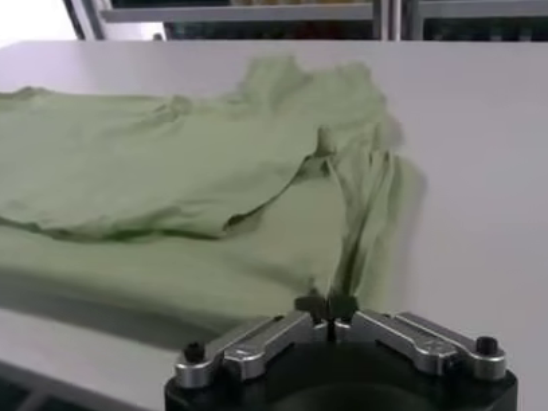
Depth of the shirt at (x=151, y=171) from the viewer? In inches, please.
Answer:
The camera is 16.5 inches from the shirt at (x=151, y=171).
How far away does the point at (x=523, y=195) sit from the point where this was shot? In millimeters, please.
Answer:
It's 322 millimeters away.
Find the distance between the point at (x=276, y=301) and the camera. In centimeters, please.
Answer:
26.8 centimeters.
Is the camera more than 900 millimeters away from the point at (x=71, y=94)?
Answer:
no
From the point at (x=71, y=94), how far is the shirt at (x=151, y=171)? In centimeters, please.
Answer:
28.3 centimeters
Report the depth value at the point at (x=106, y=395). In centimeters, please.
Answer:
The depth is 24.5 centimeters.
